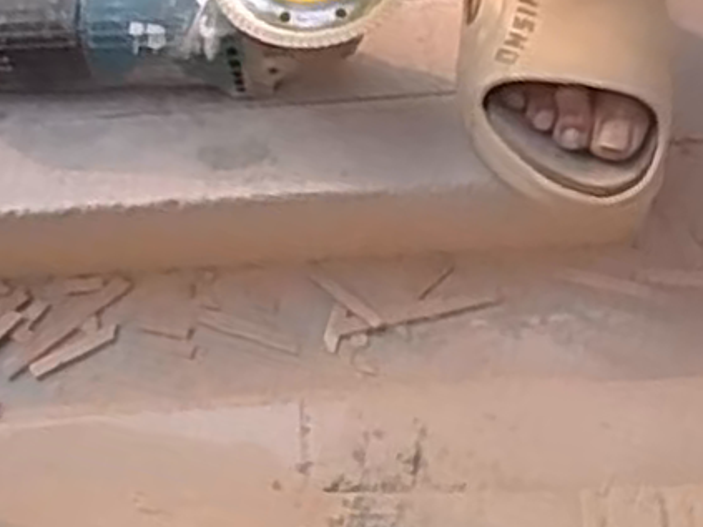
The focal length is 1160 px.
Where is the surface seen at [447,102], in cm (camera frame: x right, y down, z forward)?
(5.3, -8.8, 65.8)

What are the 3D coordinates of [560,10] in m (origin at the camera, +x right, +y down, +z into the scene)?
(0.106, -0.127, 0.606)

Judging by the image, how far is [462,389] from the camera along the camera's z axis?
64.6 centimetres

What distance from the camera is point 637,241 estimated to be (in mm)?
691

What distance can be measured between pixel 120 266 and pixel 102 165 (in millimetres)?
78

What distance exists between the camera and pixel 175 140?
2.092 ft

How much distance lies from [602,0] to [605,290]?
0.536ft

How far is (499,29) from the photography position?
1.997 feet

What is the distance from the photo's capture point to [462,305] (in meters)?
0.671

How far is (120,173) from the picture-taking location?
0.626 m

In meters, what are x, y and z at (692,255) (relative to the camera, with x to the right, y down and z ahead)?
(0.199, -0.004, 0.685)

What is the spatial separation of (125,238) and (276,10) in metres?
0.176

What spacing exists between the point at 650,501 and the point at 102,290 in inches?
13.36

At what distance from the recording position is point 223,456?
62.8 centimetres

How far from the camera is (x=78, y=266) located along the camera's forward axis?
0.683 meters

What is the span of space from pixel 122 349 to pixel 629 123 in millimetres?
302

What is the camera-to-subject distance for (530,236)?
0.695m

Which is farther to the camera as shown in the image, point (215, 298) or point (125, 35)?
point (215, 298)

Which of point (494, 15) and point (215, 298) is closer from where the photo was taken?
point (494, 15)

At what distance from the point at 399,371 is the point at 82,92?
0.765ft
